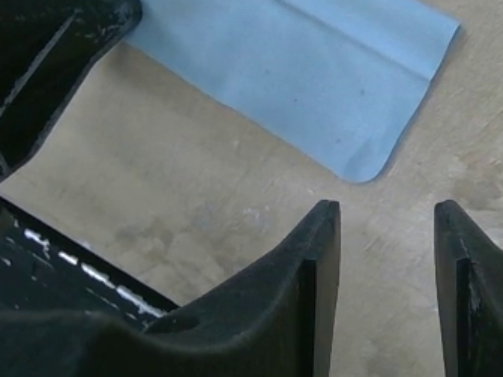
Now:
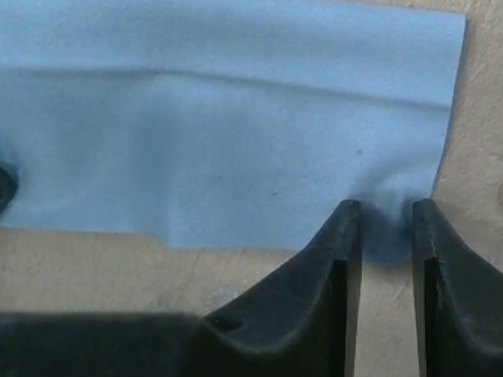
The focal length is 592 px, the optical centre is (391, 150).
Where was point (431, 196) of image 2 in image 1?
[407, 175]
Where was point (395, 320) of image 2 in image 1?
[361, 267]
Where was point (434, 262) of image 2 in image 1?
on the gripper
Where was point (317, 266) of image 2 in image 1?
on the gripper
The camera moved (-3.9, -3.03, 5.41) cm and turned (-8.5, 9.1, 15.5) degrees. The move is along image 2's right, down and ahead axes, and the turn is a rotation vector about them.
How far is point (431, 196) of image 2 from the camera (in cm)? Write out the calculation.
Match in image 1: (407, 175)
Lens distortion: small
With the camera's turn undone = (407, 175) rotated by (8.5, -9.1, -15.5) degrees = (308, 95)
Disparity in x = 308 − 431 = -123 px
Pixels from centre = 308 − 391 = -83 px
Depth = (focal length × move right − pixels from centre × move ahead) ÷ disparity = (592 × (-3.9) − (-83) × 5.41) ÷ (-123) = (-2308.8 − (-449.03)) ÷ (-123) = -1859.77 ÷ (-123) = 15.1 cm
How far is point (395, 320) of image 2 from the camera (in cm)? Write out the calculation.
Match in image 1: (361, 267)
Lens distortion: small
With the camera's turn undone = (361, 267) rotated by (8.5, -9.1, -15.5) degrees = (288, 196)
Disparity in y = 196 − 320 = -124 px
Pixels from centre = 196 − 150 = 46 px
Depth = (focal length × move down − pixels from centre × move ahead) ÷ disparity = (592 × (-3.03) − 46 × 5.41) ÷ (-124) = (-1793.76 − 248.86) ÷ (-124) = -2042.62 ÷ (-124) = 16.5 cm
